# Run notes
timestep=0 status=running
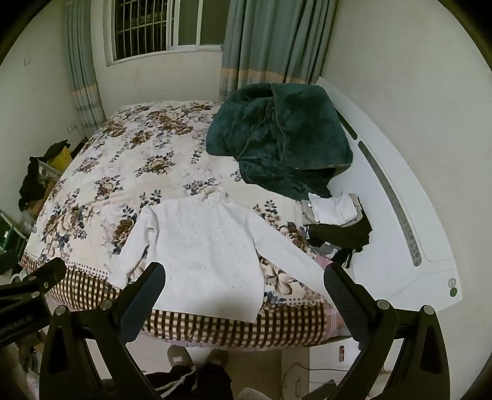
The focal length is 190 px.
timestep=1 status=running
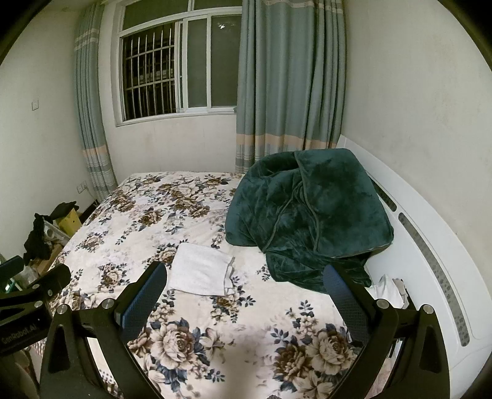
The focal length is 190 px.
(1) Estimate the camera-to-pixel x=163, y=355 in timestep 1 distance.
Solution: The camera is 50.8 cm from pixel x=163, y=355 in timestep 1.
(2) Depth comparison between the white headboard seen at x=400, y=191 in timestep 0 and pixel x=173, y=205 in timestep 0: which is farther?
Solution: That would be pixel x=173, y=205 in timestep 0.
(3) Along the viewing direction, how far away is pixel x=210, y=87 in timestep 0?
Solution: Looks like 150.1 cm.
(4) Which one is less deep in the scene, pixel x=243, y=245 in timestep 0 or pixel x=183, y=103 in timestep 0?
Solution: Pixel x=243, y=245 in timestep 0 is closest.
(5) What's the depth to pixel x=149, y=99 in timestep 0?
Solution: Approximately 157.2 cm.
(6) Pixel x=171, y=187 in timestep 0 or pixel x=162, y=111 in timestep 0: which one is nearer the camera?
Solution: It looks like pixel x=171, y=187 in timestep 0 is nearer.
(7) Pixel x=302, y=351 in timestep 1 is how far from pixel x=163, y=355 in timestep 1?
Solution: Looks like 53.3 cm.
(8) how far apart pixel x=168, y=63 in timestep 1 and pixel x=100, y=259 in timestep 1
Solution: The distance is about 201.6 cm.
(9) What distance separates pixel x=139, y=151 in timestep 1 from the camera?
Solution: About 172.9 cm from the camera.
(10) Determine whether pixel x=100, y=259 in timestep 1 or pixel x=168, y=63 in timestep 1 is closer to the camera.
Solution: It's pixel x=100, y=259 in timestep 1.
